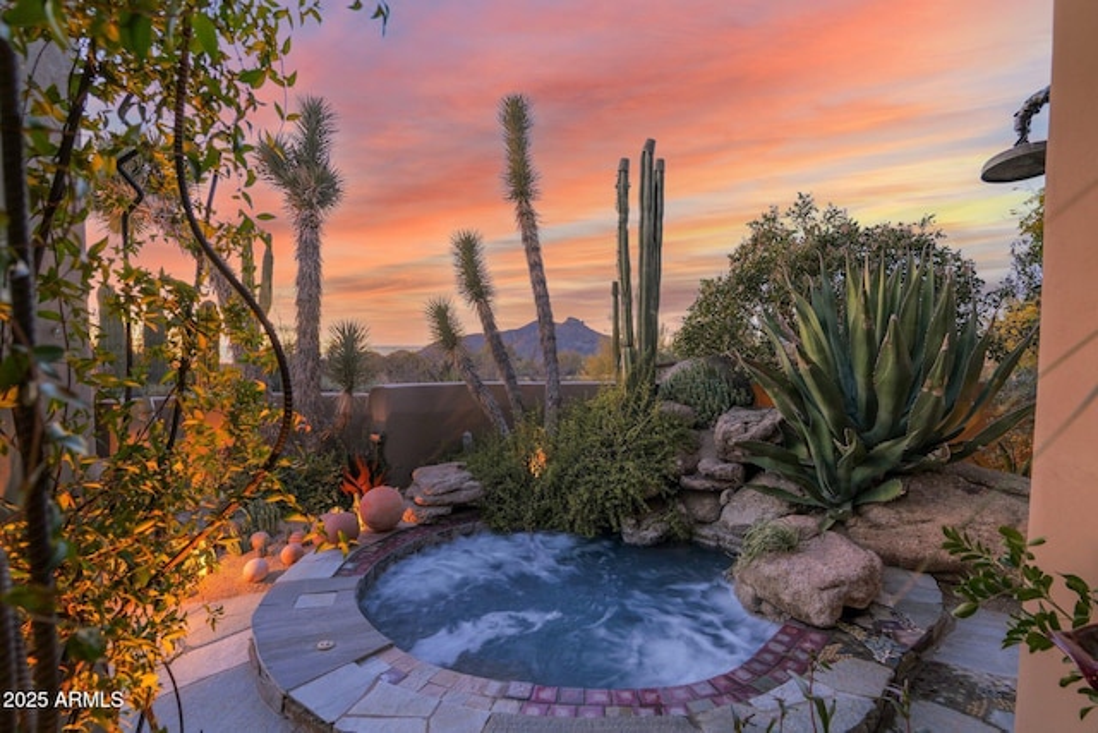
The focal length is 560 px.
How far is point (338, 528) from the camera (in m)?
4.855
